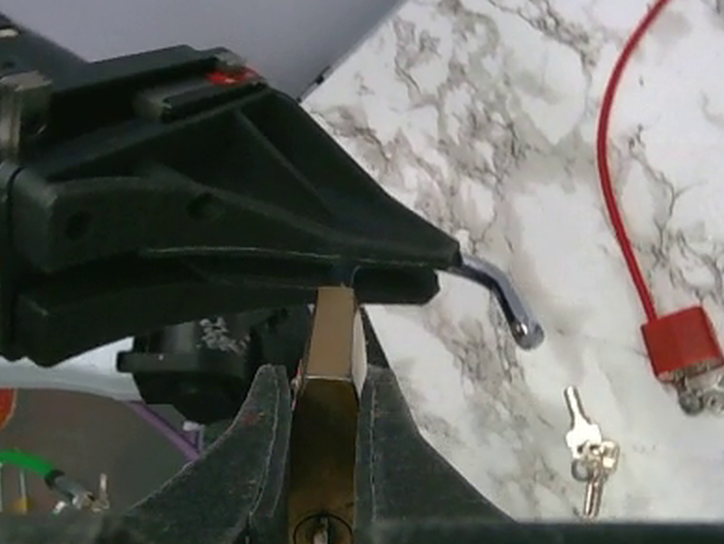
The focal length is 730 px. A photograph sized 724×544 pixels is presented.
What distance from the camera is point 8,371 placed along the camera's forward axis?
42.1 centimetres

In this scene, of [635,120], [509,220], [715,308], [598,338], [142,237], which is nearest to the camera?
[142,237]

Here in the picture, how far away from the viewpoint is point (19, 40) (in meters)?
0.212

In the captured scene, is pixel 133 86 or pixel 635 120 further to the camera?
pixel 635 120

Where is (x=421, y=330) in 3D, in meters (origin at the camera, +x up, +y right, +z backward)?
(-0.040, 0.040, -0.495)

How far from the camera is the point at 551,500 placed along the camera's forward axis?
0.403 meters

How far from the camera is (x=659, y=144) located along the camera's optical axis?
43.6 cm

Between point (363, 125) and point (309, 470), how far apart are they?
0.497m

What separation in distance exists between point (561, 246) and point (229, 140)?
0.935 ft

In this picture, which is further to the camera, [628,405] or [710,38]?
[710,38]

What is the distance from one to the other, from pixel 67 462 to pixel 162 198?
0.582 m

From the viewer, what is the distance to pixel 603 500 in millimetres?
385

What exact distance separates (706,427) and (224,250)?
0.282 meters

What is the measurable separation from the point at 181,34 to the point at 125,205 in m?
0.495

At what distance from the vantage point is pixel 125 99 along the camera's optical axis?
0.201 metres

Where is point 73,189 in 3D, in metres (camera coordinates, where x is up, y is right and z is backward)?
(0.019, -0.066, -0.168)

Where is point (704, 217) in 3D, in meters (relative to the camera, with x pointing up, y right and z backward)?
(0.030, 0.191, -0.405)

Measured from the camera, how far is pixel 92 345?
19.6 cm

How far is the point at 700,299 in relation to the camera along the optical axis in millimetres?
391

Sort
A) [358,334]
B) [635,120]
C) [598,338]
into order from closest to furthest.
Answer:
[358,334], [598,338], [635,120]

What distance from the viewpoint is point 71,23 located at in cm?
58.6

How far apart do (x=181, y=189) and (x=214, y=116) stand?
0.112 ft

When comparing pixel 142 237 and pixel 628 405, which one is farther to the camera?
pixel 628 405
